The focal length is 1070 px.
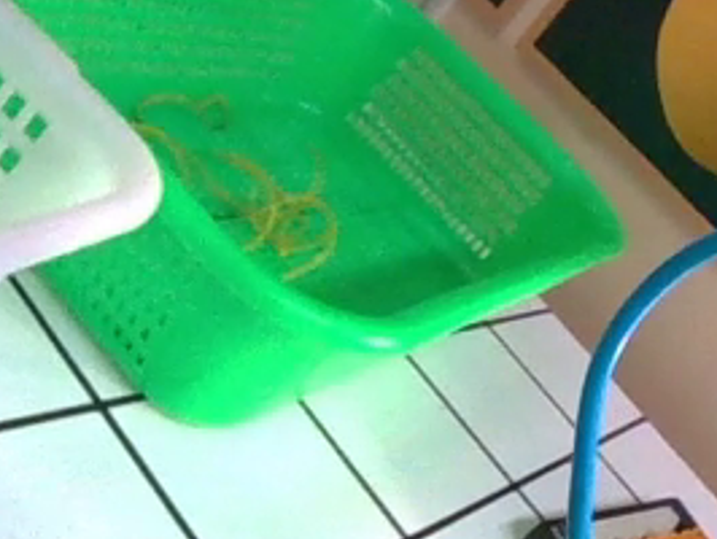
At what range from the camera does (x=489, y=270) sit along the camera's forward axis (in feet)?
2.25

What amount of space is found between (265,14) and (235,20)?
0.02m

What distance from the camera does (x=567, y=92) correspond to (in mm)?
804

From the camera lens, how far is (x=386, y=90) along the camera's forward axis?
0.72m

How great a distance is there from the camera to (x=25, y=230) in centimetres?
29.6

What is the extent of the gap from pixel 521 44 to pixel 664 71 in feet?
0.40

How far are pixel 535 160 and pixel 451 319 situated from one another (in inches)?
10.82

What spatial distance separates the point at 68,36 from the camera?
534mm

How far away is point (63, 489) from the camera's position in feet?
1.26

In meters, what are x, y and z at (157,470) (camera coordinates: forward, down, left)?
(0.414, 0.074, 0.072)

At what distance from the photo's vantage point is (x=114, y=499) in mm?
391

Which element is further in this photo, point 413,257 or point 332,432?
point 413,257

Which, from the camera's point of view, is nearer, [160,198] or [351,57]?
[160,198]

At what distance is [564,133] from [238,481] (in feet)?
1.53

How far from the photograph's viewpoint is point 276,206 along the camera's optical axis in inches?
23.18

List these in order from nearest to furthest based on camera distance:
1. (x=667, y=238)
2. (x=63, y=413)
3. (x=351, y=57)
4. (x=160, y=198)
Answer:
1. (x=160, y=198)
2. (x=63, y=413)
3. (x=351, y=57)
4. (x=667, y=238)

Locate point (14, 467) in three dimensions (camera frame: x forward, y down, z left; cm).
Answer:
(37.8, 6.5, 11.1)
